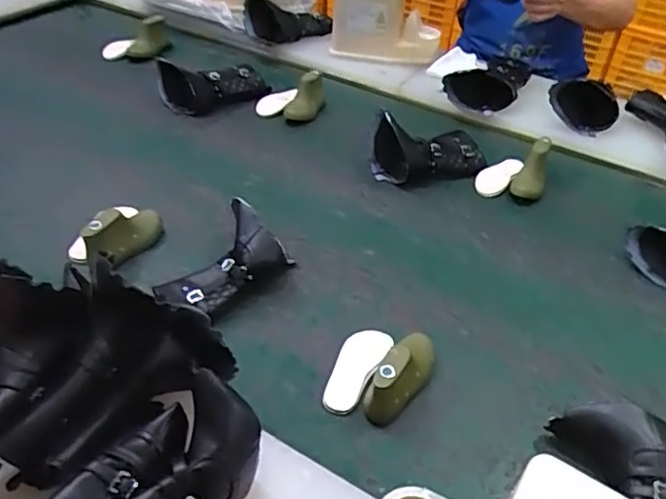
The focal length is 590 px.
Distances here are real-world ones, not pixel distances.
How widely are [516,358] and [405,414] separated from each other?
0.19 meters

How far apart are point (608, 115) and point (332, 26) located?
633 mm

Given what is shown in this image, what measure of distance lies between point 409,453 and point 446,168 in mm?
568

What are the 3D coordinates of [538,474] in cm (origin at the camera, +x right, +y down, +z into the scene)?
(14.6, 16.0, 41.8)

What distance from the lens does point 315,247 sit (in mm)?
923

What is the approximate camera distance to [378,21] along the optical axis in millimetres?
1297

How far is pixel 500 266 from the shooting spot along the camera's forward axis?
36.57 inches

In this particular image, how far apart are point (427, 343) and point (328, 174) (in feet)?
1.41

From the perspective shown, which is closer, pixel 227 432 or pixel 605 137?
pixel 227 432

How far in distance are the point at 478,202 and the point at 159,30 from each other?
807mm

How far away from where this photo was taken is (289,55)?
134.7cm

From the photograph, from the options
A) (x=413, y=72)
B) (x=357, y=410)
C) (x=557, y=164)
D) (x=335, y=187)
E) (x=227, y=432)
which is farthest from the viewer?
(x=413, y=72)

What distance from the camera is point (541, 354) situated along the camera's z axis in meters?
0.81

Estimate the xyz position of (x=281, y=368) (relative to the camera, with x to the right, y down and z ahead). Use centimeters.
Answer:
(-6.6, 15.0, 74.3)

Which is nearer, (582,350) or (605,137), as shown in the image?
(582,350)

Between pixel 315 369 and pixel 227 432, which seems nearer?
pixel 227 432

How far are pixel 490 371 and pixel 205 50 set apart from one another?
96.9cm

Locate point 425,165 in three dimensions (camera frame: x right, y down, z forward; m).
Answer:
(0.166, -0.151, 1.055)

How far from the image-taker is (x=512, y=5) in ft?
4.37

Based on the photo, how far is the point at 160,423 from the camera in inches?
21.38

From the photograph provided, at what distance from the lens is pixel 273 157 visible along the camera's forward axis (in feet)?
3.77

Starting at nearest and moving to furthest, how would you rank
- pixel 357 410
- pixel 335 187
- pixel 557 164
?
pixel 357 410
pixel 335 187
pixel 557 164

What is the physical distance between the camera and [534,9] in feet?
3.77
